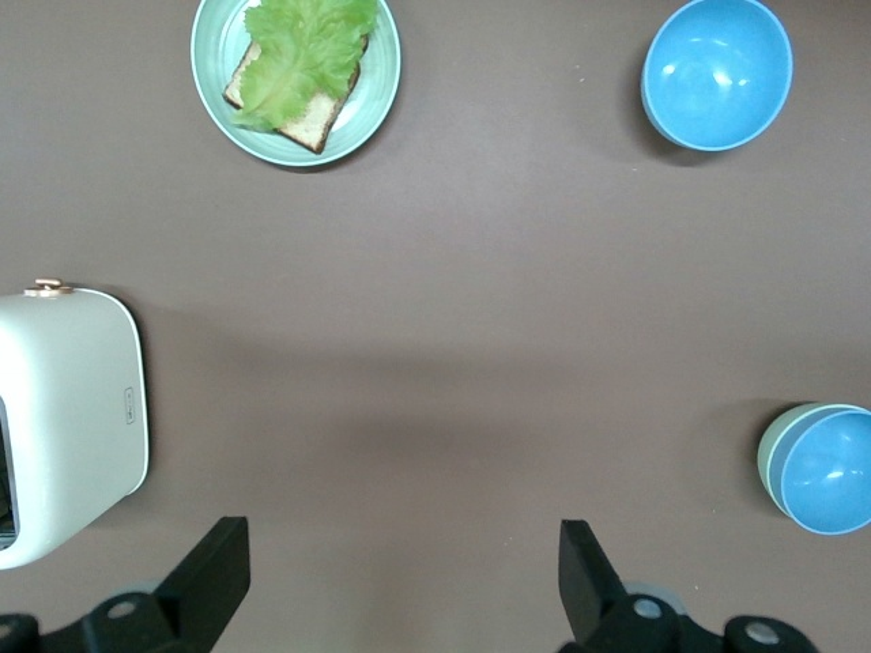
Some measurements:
The straight-line distance between the gripper tips and the toaster is 43.0 centimetres.
